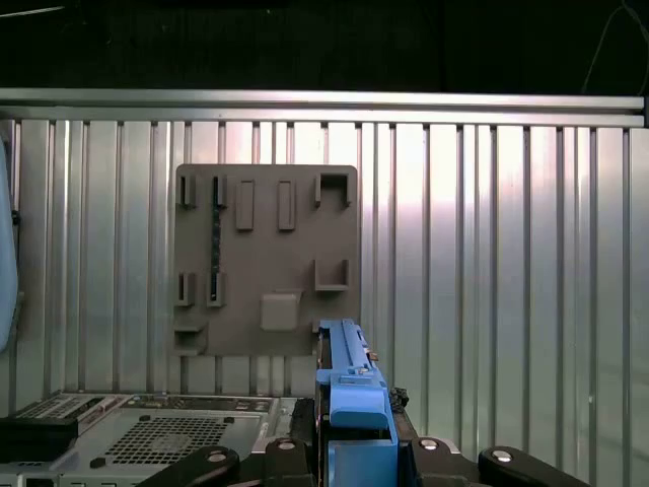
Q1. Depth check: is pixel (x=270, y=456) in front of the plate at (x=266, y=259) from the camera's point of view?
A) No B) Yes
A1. B

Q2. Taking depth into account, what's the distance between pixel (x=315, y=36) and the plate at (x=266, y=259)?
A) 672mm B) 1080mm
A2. B

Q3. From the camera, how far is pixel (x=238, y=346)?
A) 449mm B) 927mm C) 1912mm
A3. A

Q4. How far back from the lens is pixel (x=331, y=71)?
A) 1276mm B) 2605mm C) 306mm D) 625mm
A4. A

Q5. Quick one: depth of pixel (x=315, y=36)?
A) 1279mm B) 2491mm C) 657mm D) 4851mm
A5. A

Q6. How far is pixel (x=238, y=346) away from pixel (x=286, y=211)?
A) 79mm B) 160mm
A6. B

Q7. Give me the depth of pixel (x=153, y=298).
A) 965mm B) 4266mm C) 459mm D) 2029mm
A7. C

